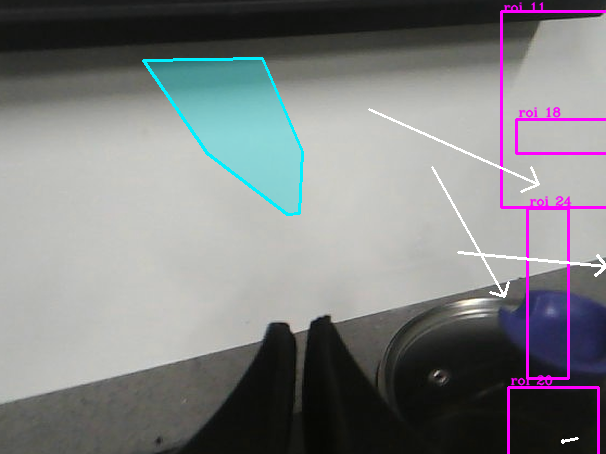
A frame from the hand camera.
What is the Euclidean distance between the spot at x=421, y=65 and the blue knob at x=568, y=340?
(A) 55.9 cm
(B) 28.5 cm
B

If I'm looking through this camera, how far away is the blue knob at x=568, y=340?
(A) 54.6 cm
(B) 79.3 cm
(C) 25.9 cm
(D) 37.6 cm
C

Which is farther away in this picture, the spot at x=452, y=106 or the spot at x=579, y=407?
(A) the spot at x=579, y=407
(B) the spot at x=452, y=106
B

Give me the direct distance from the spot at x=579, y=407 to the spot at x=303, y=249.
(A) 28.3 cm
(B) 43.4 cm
A

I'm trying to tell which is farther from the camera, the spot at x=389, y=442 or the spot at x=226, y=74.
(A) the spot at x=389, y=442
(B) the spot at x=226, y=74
B

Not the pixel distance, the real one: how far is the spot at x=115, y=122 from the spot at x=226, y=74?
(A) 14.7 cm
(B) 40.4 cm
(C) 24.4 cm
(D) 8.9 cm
D

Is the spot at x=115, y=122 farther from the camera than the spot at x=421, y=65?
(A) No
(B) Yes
A

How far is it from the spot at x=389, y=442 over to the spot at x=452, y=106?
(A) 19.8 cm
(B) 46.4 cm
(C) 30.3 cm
B

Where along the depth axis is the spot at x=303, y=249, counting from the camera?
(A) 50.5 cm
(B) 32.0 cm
A

